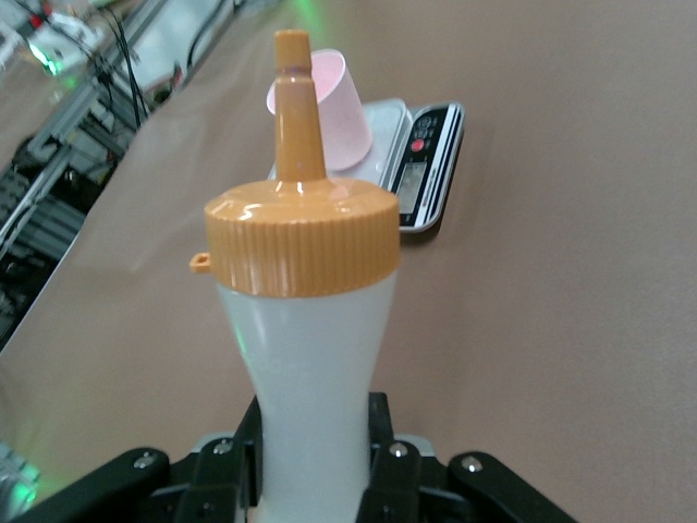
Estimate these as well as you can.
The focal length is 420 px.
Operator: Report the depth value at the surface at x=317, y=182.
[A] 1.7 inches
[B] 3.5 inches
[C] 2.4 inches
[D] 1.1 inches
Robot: B
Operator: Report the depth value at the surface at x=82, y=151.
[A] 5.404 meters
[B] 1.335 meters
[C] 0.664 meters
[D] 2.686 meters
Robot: B
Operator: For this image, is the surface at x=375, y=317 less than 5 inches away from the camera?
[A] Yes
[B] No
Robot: A
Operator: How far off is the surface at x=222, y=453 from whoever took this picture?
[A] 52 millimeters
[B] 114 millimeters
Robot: B
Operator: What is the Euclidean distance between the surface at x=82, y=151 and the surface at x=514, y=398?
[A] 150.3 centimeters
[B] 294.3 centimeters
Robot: A
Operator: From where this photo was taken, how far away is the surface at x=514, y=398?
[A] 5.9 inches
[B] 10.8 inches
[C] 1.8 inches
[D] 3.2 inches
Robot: B
